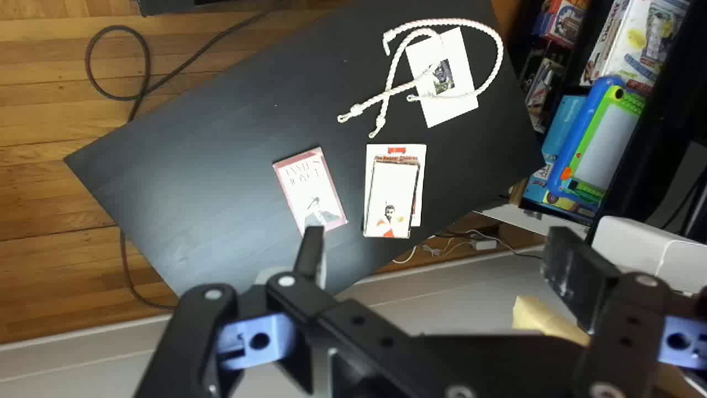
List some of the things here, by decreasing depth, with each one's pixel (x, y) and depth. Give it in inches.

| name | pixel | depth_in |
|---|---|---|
| white box | [479, 245] | 58.6 |
| green drawing tablet toy | [589, 173] | 42.8 |
| white box | [636, 40] | 40.8 |
| black shelf | [674, 115] | 37.3 |
| white paperback book | [389, 210] | 35.7 |
| white paperback book | [409, 153] | 35.7 |
| white box | [632, 245] | 35.4 |
| white paperback book | [452, 77] | 35.0 |

